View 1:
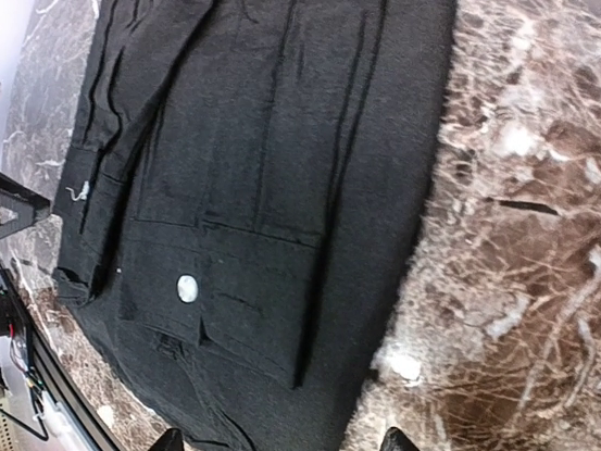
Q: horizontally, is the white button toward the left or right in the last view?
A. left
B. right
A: A
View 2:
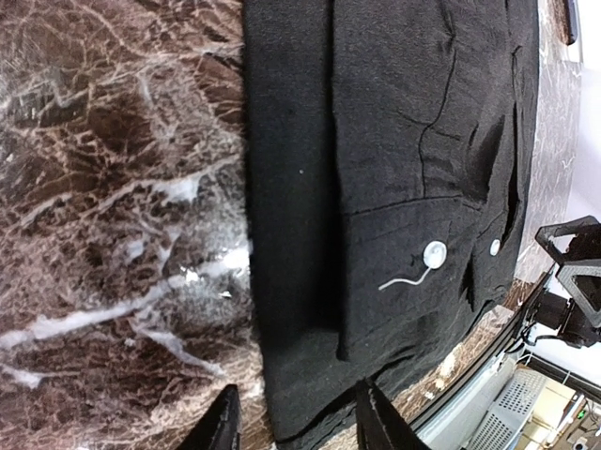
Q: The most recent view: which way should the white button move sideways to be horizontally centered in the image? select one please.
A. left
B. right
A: A
